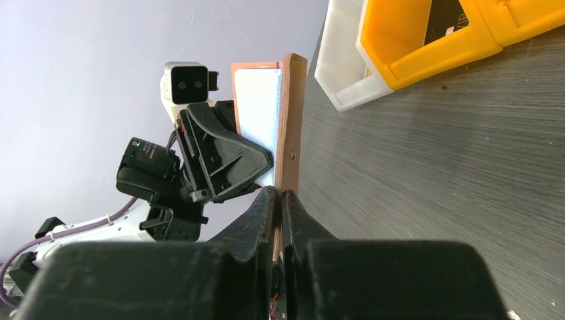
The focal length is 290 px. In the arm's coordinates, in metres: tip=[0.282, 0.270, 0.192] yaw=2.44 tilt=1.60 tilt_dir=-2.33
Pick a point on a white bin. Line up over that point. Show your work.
White bin: at (350, 89)
Going straight down, the gripper lands at: (510, 254)
Error right in the image ≈ -0.049 m
Error up in the image ≈ 0.241 m
Image right, in the arm's axes = (cos(yaw), sin(yaw)) = (cos(2.44), sin(2.44)) = (-0.764, 0.645)
Image up, in the arm's axes = (-sin(yaw), cos(yaw)) = (-0.645, -0.764)
Move = error right * image right + error up * image up = -0.049 * (-0.764, 0.645) + 0.241 * (-0.645, -0.764) = (-0.118, -0.216) m
Goal = tip + move = (0.282, 0.270) + (-0.118, -0.216) = (0.164, 0.054) m
Length of the move = sqrt((-0.118)^2 + (-0.216)^2) = 0.246 m
Lined up before the move (within 0.02 m)? 0.246 >= 0.02, so no
